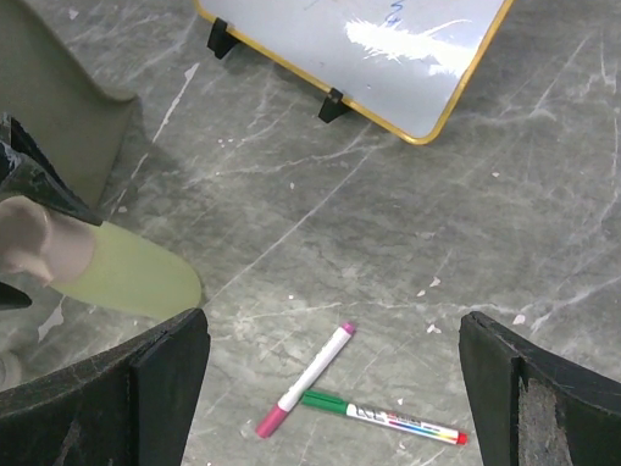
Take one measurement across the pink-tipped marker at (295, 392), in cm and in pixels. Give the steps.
Real size: about 12.3 cm
Edges: (259, 436), (352, 324)
Size in the image = sqrt((352 - 259)^2 + (436 - 324)^2) = 146 px
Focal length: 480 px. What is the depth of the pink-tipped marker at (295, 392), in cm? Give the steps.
Depth = focal length * real size / size in the image = 480 * 12.3 / 146 = 40.4 cm
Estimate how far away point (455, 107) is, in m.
0.460
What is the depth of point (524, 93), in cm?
45.4
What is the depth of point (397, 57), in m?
0.418
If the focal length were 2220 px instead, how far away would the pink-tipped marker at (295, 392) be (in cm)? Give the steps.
Depth = focal length * real size / size in the image = 2220 * 12.3 / 146 = 187.0 cm
